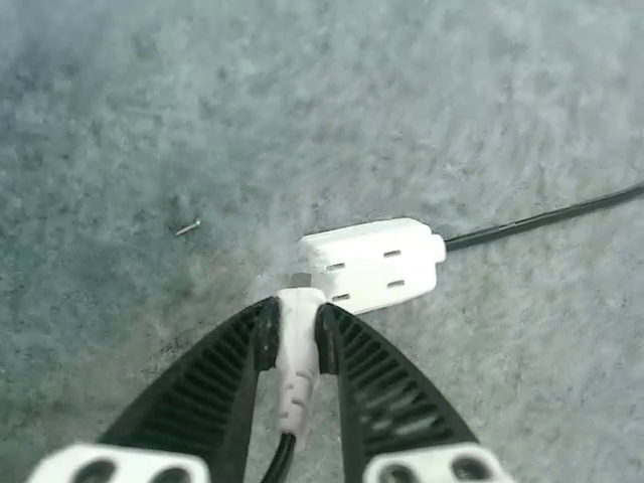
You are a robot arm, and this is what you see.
The surface at (581, 163) — depth? Reply in plain English.
The depth at the surface at (581, 163) is 20.9 cm.

The white outlet socket seen at (377, 264) — depth? Reply in plain English.
The depth at the white outlet socket seen at (377, 264) is 16.5 cm.

The white two-prong plug seen at (297, 348) — depth? Reply in plain English.
The depth at the white two-prong plug seen at (297, 348) is 12.7 cm.

